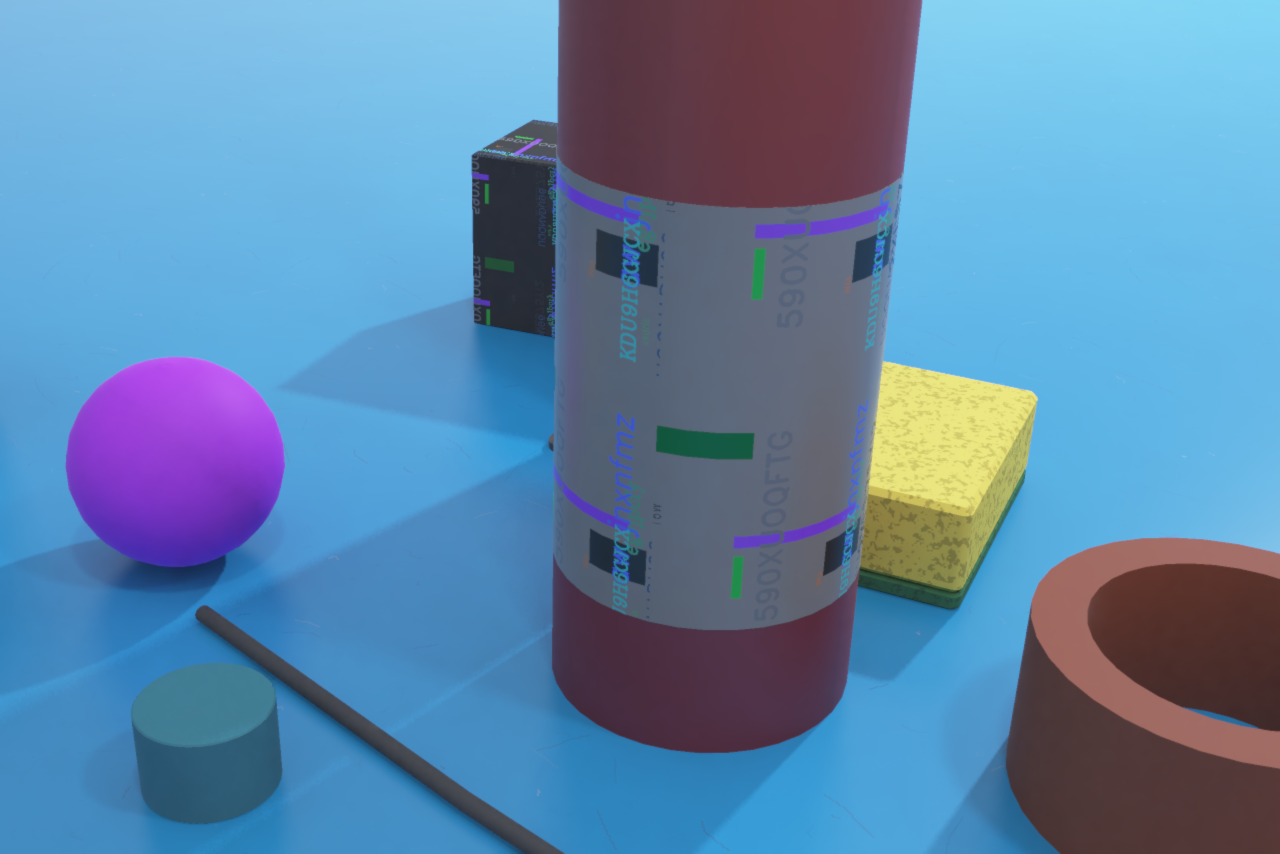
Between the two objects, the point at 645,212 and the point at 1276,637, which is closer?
the point at 645,212

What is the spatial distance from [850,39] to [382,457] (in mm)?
286

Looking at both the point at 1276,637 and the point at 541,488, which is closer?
the point at 1276,637

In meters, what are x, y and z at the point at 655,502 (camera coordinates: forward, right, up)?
(0.392, 0.004, -0.019)

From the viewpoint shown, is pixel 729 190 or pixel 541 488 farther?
pixel 541 488

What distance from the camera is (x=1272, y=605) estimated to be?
0.427 m

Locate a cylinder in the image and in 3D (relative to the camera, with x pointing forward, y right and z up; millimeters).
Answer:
(207, 742), at (381, -106, -78)

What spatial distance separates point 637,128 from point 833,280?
0.060 metres

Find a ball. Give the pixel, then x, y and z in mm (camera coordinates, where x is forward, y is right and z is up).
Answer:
(175, 461), at (462, -138, -10)

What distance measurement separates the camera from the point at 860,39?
34.6 centimetres

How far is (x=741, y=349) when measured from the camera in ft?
1.215

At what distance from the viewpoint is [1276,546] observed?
0.536 m

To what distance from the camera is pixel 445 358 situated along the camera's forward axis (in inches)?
25.86

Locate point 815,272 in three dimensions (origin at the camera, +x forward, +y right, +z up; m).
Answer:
(0.366, 0.041, 0.037)

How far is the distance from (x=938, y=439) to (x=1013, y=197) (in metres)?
0.410

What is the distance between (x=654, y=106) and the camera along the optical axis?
35.0cm

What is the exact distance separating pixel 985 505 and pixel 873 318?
131 mm

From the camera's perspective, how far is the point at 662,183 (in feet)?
1.169

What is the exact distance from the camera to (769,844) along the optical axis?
39.1 cm
